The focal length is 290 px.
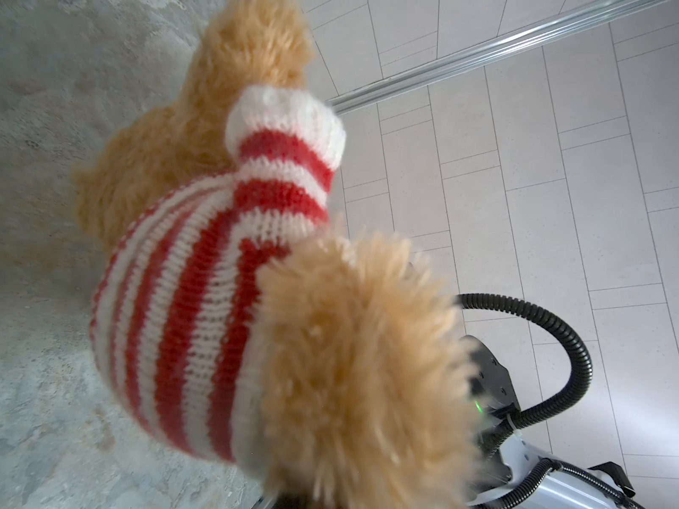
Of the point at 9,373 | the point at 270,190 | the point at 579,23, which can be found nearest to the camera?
the point at 270,190

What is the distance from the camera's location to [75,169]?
191 millimetres

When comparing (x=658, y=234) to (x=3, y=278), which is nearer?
(x=3, y=278)

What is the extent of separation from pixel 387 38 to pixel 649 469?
39.62 inches

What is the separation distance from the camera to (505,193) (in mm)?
710

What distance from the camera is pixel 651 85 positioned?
0.666 meters

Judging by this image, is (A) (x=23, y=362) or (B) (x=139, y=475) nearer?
(A) (x=23, y=362)

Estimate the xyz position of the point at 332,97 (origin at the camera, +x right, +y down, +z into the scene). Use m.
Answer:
(-0.022, -0.406, 0.817)

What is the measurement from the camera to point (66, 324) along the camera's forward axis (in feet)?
0.566

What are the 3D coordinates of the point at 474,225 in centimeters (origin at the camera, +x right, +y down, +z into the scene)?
(32.8, -6.3, 71.9)

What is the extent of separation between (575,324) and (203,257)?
803 mm

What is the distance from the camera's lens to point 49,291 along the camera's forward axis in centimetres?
16.7

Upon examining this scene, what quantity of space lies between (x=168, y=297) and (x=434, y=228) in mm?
731

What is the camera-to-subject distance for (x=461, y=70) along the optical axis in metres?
0.762

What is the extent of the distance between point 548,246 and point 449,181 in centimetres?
26.2

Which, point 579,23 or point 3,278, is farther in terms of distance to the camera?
point 579,23

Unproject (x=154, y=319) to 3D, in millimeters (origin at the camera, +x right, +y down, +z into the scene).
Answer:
(-49, 16, 72)

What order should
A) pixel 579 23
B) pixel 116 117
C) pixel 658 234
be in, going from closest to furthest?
1. pixel 116 117
2. pixel 658 234
3. pixel 579 23

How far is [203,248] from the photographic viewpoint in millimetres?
77

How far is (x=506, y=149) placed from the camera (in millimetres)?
721

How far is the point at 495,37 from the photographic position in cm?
72.2

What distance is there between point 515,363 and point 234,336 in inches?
29.99

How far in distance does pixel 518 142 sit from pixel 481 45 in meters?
0.238
